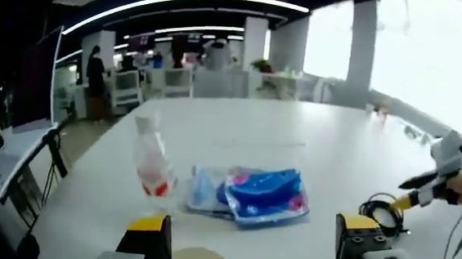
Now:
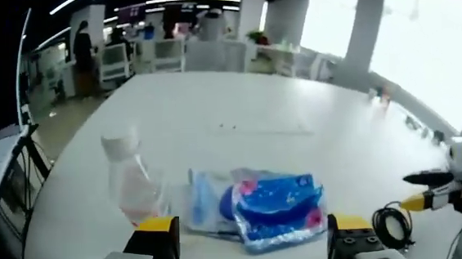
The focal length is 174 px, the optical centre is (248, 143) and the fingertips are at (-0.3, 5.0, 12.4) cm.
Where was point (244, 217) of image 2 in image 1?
[235, 197]
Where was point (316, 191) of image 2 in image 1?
[295, 177]
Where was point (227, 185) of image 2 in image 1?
[223, 179]
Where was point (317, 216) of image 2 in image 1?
[299, 201]
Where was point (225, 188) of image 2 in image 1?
[221, 181]
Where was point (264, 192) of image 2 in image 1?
[254, 181]
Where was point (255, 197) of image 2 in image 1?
[246, 184]
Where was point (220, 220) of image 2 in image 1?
[215, 202]
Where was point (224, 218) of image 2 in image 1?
[219, 202]
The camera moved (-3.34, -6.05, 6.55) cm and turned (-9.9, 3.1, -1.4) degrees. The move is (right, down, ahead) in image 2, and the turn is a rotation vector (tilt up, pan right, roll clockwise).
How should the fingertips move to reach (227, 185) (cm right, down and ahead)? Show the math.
Match in image 1: (223, 179)
Lens distortion: small
With the camera's turn undone = (223, 179) rotated by (9.9, -3.1, 1.4) degrees = (213, 148)
Disparity in y = 148 − 185 = -37 px
Pixels from centre = 148 − 143 = 5 px
Depth = (focal length × move down − pixels from centre × move ahead) / disparity = (174 × (-6.05) − 5 × 6.55) / (-37) = (-1052.7 − 32.75) / (-37) = -1085.45 / (-37) = 29.3 cm
Right of the camera ≈ -3.6 cm
Down from the camera ≈ 7.3 cm
Offset = (right, down, depth) − fingertips = (-3.6, 7.3, 29.3) − (-0.3, 5.0, 12.4) = (-3.3, 2.3, 16.9) cm
Would the fingertips close on that exact spot? no
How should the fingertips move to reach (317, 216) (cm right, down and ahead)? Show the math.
Match in image 1: (299, 201)
Lens distortion: too large to triangulate
Depth ≈ 23.6 cm
Right of the camera ≈ 10.7 cm
Down from the camera ≈ 11.4 cm
Offset = (right, down, depth) − fingertips = (10.7, 11.4, 23.6) − (-0.3, 5.0, 12.4) = (11.0, 6.4, 11.2) cm
Would the fingertips close on that exact spot? no
